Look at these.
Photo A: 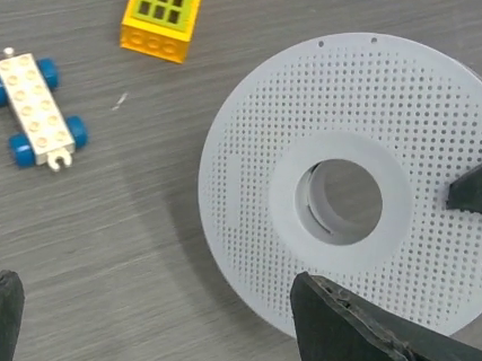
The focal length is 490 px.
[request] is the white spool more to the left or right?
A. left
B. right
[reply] B
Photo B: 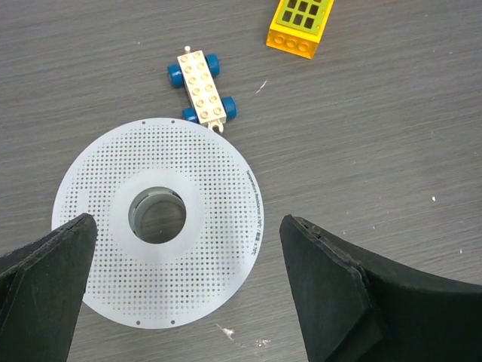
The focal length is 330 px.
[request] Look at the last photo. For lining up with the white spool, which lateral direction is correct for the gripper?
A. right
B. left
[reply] B
